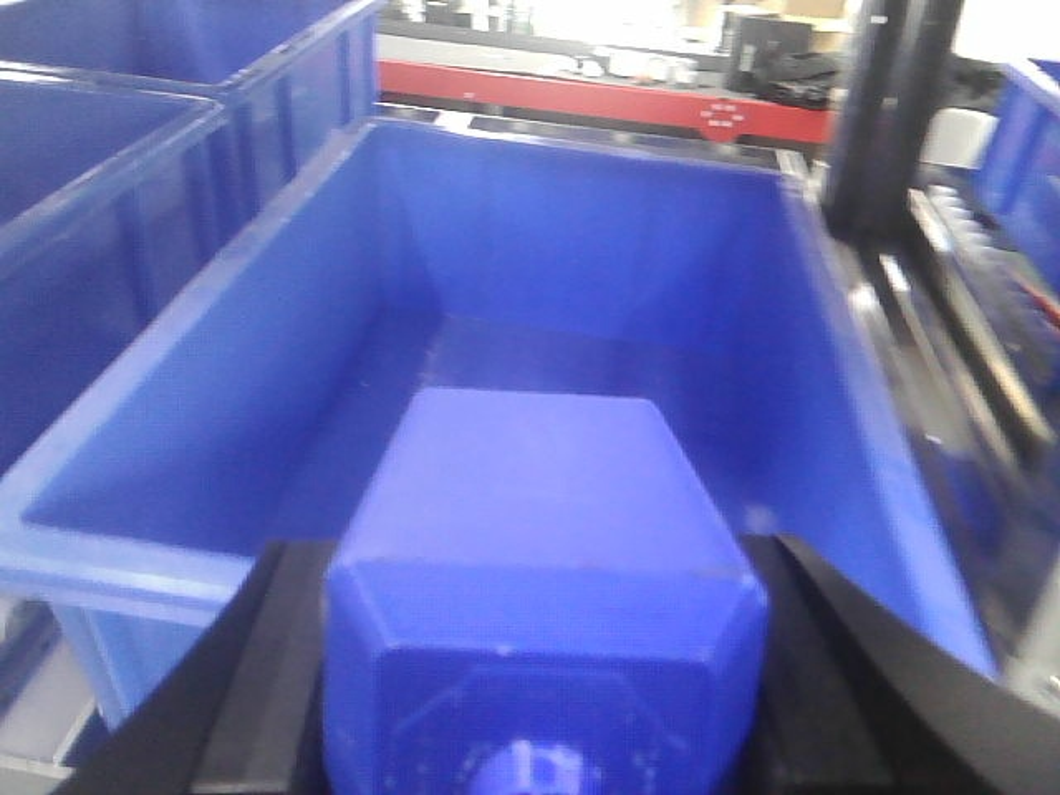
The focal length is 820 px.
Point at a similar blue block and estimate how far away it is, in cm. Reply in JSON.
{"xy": [530, 499], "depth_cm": 8.6}
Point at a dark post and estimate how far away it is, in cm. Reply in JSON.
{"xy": [886, 116], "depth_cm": 89.3}
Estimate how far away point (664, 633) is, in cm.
6.9
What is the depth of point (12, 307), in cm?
45.6
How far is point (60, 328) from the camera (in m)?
0.50
